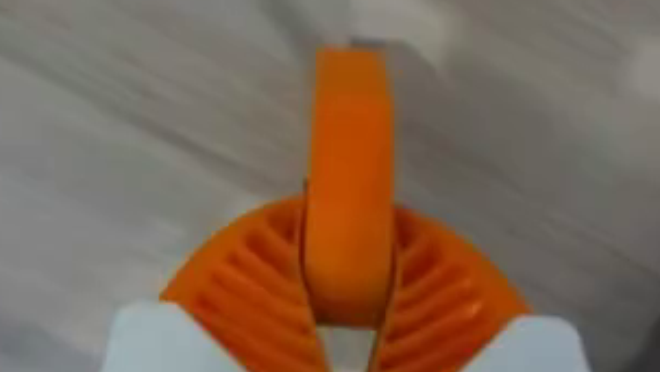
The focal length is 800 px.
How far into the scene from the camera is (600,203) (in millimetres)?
297

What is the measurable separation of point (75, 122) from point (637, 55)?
0.685 ft

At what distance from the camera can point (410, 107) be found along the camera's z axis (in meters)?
0.294

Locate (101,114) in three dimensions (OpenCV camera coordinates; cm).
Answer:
(-8.7, -2.7, 30.4)

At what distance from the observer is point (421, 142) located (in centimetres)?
29.7

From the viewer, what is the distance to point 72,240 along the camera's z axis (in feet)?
1.036

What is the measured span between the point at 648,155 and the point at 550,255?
51 mm

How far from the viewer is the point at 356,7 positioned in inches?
11.35

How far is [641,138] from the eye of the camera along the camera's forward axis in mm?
291

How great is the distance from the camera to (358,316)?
176 mm

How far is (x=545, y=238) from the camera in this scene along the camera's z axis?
11.87 inches

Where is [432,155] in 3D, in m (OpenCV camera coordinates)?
(0.038, -0.011, 0.298)

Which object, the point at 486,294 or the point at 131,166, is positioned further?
the point at 131,166

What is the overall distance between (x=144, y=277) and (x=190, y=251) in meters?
0.022

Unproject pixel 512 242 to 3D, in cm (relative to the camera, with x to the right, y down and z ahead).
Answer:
(6.9, 2.2, 30.3)

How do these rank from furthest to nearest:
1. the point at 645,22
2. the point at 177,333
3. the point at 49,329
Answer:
the point at 49,329 → the point at 645,22 → the point at 177,333

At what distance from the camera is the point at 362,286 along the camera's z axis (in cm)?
17.4

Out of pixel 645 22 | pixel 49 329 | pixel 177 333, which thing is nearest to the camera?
pixel 177 333

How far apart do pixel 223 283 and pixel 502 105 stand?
15.8cm

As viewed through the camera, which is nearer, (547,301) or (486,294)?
(486,294)

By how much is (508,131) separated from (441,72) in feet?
0.109

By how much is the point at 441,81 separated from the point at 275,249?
13.7 cm
